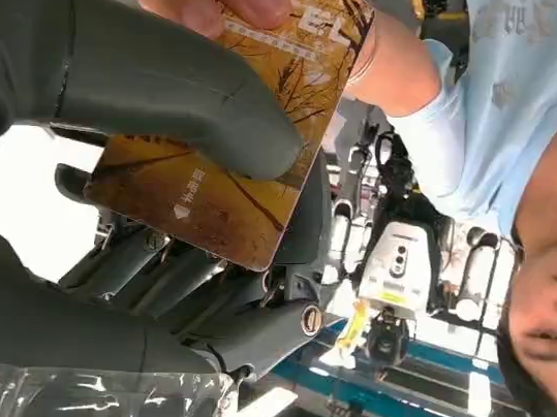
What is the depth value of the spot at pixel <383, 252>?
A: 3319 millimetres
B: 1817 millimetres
B

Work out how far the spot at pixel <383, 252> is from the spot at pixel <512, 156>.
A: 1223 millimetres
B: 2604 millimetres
A

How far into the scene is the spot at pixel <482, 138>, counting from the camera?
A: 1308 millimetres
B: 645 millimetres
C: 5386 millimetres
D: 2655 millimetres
B

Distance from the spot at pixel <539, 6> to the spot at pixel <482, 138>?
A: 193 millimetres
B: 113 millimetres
A

